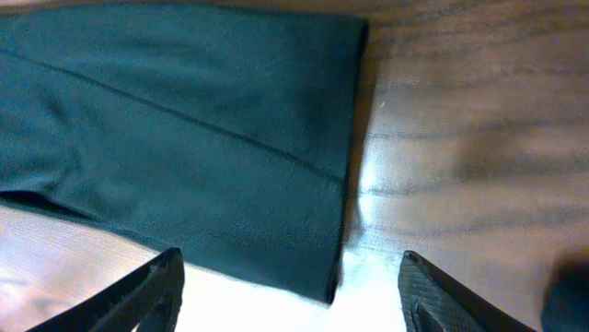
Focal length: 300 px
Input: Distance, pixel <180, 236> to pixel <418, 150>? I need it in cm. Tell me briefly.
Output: approx 15.0 centimeters
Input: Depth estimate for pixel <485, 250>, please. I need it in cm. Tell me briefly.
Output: Roughly 12.0 centimeters.
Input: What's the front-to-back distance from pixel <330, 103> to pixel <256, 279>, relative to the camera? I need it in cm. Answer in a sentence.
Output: It's 6.0 centimeters deeper.
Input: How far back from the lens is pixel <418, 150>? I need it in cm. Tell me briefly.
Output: Looks like 11.6 centimeters.
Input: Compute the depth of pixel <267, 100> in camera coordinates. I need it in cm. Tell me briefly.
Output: About 13.2 centimeters.
